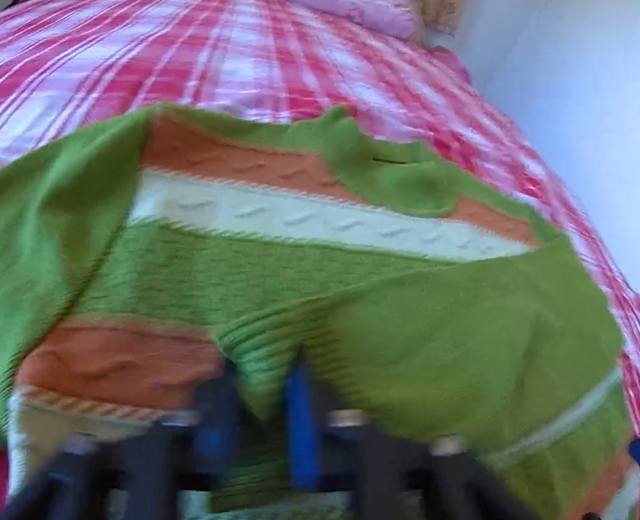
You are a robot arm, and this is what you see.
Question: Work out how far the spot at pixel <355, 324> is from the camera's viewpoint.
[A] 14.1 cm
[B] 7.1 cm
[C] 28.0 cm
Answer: [A]

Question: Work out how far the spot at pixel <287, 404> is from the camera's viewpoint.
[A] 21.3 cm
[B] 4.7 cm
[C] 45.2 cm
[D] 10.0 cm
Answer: [D]

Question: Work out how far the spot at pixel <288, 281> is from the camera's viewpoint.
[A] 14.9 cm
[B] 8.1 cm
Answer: [A]

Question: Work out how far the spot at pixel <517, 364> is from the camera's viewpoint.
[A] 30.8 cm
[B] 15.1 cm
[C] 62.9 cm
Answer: [B]

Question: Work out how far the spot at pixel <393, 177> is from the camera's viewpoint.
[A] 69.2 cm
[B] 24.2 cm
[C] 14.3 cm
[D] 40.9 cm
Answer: [B]

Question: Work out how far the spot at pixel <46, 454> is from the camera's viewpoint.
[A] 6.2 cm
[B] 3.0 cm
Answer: [A]

